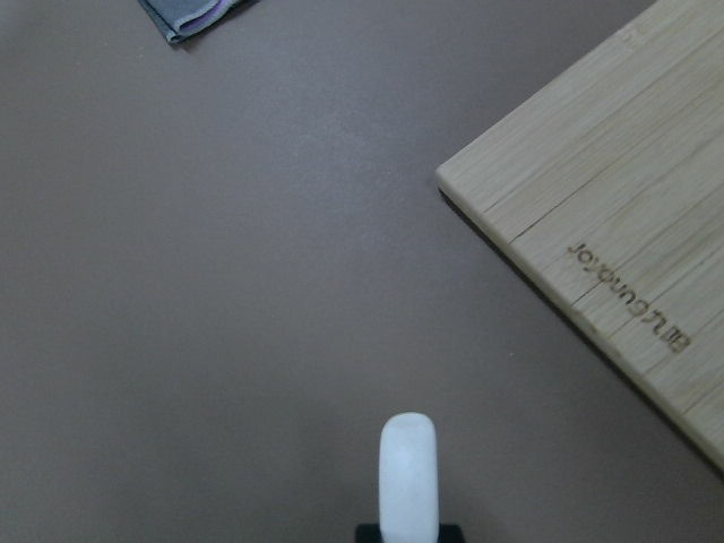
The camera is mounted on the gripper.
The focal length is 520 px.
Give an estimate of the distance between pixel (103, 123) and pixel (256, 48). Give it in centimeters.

~12.9 cm

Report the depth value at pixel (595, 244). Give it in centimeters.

26.8 cm.

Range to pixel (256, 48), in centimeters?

Roughly 39.0 cm.

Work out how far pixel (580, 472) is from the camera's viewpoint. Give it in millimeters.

I'd estimate 248 mm.

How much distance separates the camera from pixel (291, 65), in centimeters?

The depth is 37.7 cm.

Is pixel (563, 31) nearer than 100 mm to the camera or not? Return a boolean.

False

